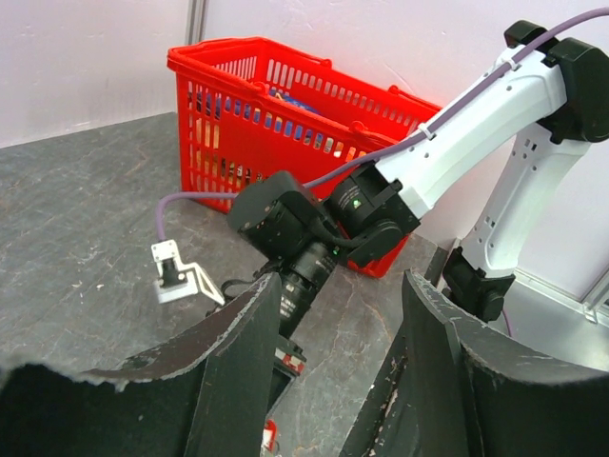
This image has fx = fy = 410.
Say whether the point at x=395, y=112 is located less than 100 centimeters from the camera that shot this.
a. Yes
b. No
a.
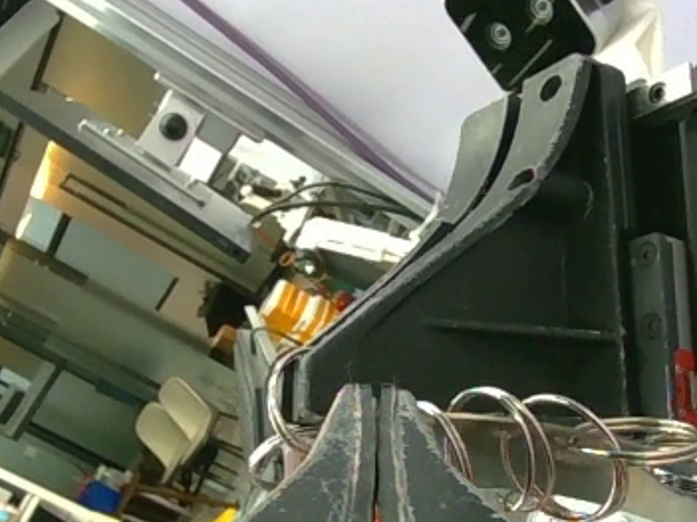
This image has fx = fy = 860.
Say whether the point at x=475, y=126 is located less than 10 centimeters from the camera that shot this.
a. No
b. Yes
a.
